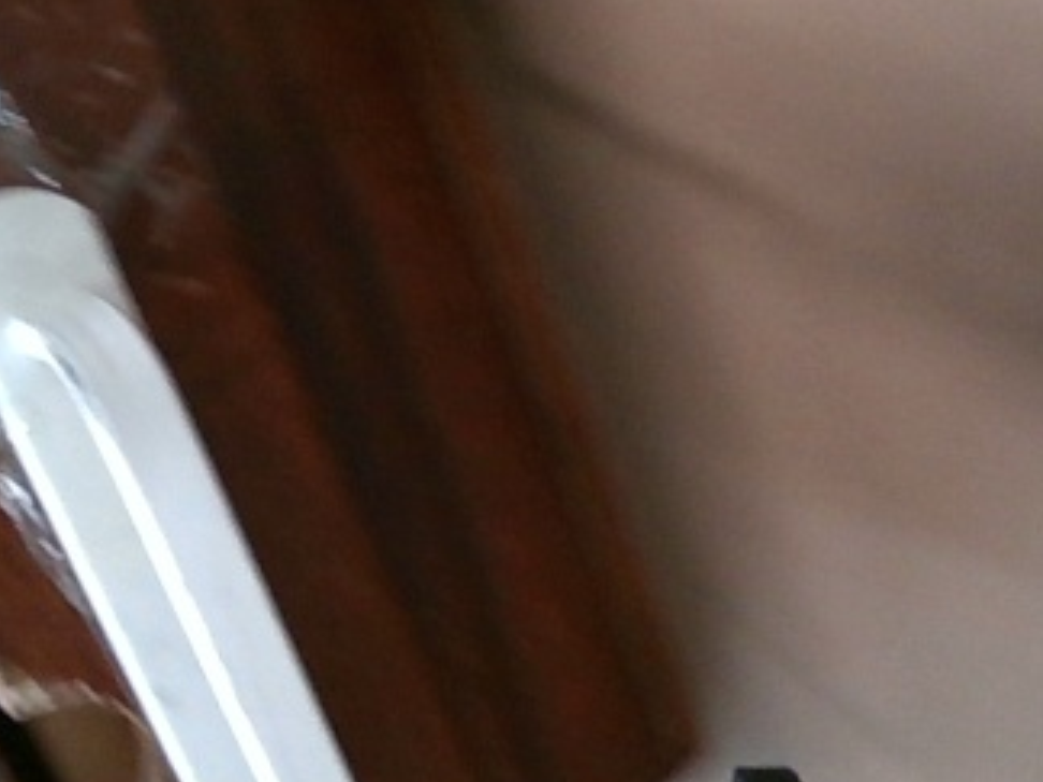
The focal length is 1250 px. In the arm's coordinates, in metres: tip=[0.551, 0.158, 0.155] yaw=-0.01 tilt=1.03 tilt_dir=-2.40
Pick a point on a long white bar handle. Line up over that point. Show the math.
Long white bar handle: pixel (162, 593)
Spot straight below the gripper: (1031, 206)
Gap right in the picture ≈ -0.075 m
Gap up in the picture ≈ -0.065 m
Picture right, in the arm's axes = (cos(yaw), sin(yaw)) = (cos(-0.01), sin(-0.01)) = (1.000, -0.010)
Picture up, in the arm's axes = (-sin(yaw), cos(yaw)) = (0.010, 1.000)
Move = gap right × picture right + gap up × picture up = -0.075 × (1.000, -0.010) + (-0.065) × (0.010, 1.000) = (-0.076, -0.064) m
New position = tip + move = (0.551, 0.158) + (-0.076, -0.064) = (0.475, 0.094) m
Distance to move = √((-0.076)² + (-0.064)²) = 0.099 m
Lined up to begin with (within 0.02 m)? 0.099 ≥ 0.02, so no
